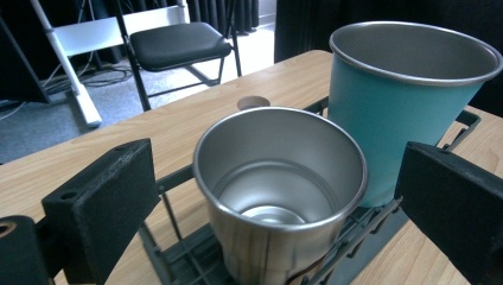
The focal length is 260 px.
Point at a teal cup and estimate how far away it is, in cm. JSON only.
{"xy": [403, 89], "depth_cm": 12.1}
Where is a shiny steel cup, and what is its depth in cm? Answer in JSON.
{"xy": [279, 190], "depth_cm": 17.8}
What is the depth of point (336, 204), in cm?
14.8
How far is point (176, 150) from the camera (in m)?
0.313
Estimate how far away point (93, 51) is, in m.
1.693
